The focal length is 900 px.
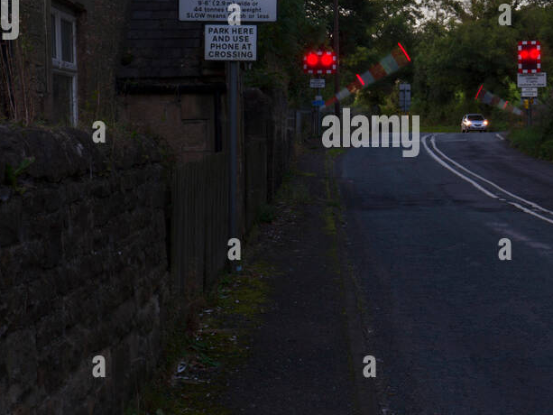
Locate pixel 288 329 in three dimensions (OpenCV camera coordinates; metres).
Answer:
(0.13, 1.22, 9.11)

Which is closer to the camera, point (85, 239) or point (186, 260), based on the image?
point (85, 239)

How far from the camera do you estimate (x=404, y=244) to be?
15.0 metres

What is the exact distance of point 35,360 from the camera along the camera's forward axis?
14.5 feet

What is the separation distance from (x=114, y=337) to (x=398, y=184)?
2029 cm

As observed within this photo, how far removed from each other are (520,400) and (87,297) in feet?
11.0

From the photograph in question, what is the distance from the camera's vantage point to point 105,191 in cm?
584

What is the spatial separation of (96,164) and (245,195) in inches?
341

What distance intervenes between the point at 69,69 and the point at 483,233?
320 inches

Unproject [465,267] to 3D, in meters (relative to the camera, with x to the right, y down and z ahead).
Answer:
(2.64, 0.84, 12.49)

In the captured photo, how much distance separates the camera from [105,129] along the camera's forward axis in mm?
6176

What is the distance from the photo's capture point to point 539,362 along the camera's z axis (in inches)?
304

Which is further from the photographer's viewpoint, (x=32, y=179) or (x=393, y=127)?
(x=393, y=127)

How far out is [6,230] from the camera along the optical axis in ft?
13.4

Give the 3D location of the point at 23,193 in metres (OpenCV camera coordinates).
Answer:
(-1.15, -0.07, 4.30)

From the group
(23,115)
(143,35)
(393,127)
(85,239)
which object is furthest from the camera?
(393,127)

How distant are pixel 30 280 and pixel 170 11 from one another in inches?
407

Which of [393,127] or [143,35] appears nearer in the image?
[143,35]

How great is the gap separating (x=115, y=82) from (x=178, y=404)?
747 centimetres

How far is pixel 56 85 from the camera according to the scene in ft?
35.3

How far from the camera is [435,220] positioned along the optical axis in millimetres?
17958

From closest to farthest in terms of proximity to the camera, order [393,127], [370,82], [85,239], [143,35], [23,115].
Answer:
[85,239] → [23,115] → [143,35] → [393,127] → [370,82]

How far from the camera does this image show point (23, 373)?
4257 millimetres
